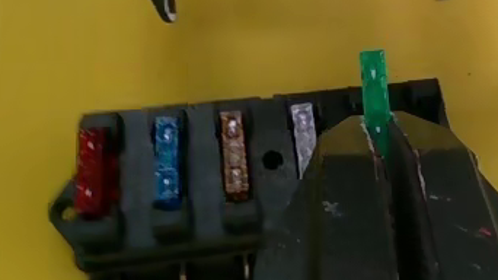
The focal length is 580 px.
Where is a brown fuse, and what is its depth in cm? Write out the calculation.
Location: (232, 121)
Opposite edges: (231, 111), (237, 199)
Apparent size = √((237 − 231)² + (199 − 111)²) = 88 px
Physical size ≈ 2.0 cm
Distance = focal length × physical size / apparent size = 580 × 2.0 / 88 = 13.2 cm
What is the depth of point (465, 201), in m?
0.070
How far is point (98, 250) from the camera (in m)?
0.122
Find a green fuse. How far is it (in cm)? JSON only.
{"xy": [377, 115], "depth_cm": 10.2}
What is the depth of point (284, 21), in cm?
18.1
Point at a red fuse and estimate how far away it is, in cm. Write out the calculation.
Location: (96, 165)
Opposite edges: (96, 129), (96, 216)
Apparent size = 216 − 129 = 87 px
Physical size ≈ 1.9 cm
Distance = focal length × physical size / apparent size = 580 × 1.9 / 87 = 12.7 cm
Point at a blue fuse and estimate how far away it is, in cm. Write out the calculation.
Location: (168, 126)
Opposite edges: (167, 117), (167, 209)
Apparent size = 209 − 117 = 92 px
Physical size ≈ 2.1 cm
Distance = focal length × physical size / apparent size = 580 × 2.1 / 92 = 13.2 cm
